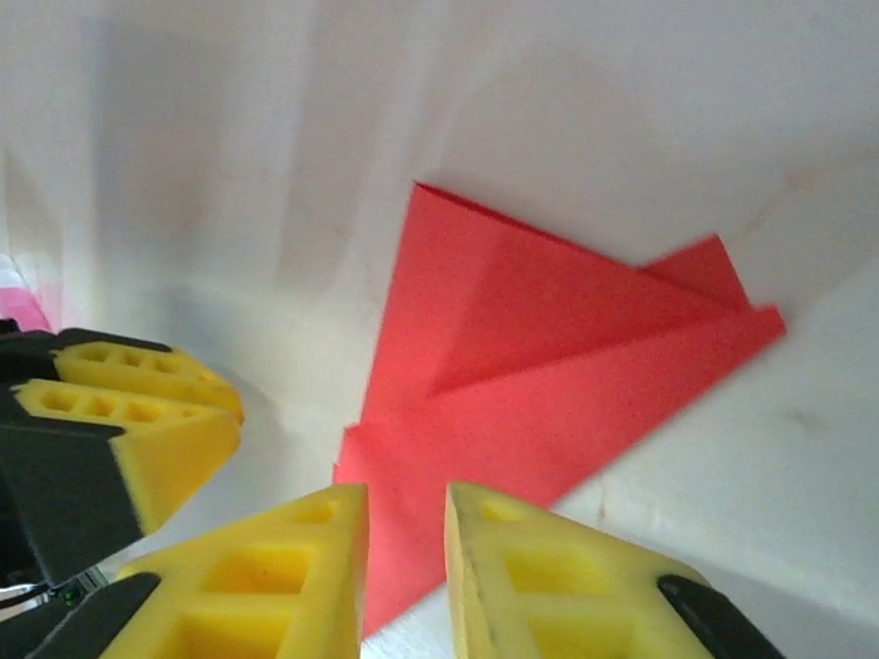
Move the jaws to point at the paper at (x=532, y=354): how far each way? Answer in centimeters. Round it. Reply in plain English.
The move is 3 cm to the right and 0 cm up.
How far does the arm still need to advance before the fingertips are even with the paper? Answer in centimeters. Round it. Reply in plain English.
Estimated 5 cm.
